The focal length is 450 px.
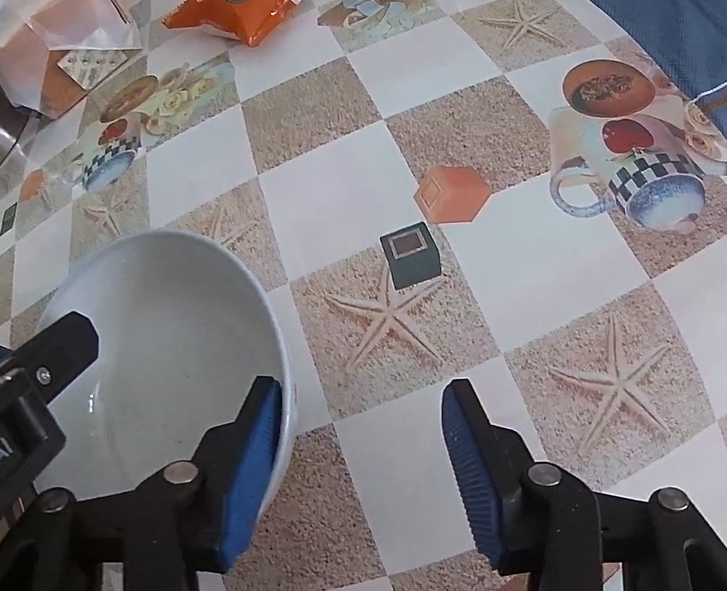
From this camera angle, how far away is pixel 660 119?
0.556 ft

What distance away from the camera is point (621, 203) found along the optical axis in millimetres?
162

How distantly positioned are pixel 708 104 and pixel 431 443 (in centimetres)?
21.5

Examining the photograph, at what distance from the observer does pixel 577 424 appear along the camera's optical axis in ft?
0.460

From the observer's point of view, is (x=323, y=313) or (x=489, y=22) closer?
(x=323, y=313)

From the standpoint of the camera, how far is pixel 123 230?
225mm

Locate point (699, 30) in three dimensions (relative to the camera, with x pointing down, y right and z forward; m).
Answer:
(-0.159, 0.209, 0.179)

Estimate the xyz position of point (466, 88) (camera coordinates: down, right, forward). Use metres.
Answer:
(-0.102, 0.052, 0.201)

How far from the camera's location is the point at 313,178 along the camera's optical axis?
0.203 metres

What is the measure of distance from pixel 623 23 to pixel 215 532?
294 millimetres

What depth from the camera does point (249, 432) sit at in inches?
3.56

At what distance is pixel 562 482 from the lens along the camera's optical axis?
0.071 meters

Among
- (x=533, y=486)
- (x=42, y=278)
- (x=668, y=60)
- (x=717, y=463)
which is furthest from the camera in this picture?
(x=42, y=278)

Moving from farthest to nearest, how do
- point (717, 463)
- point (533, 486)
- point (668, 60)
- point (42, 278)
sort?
point (42, 278), point (668, 60), point (717, 463), point (533, 486)

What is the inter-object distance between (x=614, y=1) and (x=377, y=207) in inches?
8.17

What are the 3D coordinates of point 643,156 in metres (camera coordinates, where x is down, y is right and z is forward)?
(-0.061, 0.127, 0.166)

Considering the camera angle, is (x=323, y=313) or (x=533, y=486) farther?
(x=323, y=313)

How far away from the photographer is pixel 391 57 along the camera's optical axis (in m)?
0.220

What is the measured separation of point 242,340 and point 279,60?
181mm

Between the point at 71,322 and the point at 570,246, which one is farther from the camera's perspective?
the point at 570,246

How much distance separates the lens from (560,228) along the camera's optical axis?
0.166 meters

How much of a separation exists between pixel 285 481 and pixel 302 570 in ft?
0.119

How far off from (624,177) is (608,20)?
118 mm
